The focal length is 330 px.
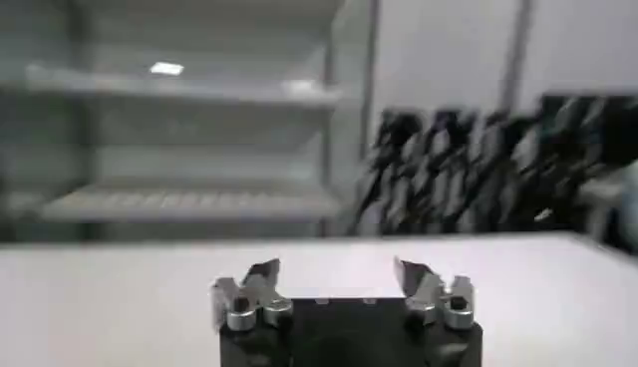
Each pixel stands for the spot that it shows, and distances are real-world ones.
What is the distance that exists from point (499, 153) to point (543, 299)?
3.691 ft

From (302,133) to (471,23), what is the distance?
3.565ft

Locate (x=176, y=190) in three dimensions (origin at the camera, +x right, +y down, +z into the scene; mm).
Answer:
(-509, 11, 1169)

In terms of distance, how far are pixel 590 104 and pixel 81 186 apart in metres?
2.42

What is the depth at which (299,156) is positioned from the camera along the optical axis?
1.44m

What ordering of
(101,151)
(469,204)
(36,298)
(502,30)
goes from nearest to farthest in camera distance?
(36,298)
(101,151)
(469,204)
(502,30)

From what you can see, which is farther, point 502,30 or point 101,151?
point 502,30

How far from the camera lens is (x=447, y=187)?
137.1 centimetres

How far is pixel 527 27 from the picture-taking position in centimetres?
176.6

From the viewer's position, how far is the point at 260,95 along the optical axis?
100.8cm

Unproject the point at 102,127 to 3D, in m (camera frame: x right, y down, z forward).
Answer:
(-0.833, -0.232, 1.249)

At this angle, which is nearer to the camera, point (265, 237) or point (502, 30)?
point (265, 237)

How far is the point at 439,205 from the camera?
1.37 meters

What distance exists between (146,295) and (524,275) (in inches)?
23.40

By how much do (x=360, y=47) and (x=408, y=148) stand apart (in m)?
0.42

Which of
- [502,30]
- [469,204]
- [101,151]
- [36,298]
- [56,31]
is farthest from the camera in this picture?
[502,30]

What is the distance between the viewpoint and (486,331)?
0.40 meters

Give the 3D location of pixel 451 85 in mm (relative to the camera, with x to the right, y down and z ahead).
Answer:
(697, -544, 1742)

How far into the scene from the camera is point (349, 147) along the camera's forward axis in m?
1.09

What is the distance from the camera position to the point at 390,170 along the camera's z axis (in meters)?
1.29

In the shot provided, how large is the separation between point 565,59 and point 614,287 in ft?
6.08

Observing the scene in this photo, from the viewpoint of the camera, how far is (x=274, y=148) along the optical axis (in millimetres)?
1411

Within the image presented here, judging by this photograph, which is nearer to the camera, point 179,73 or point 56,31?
point 56,31
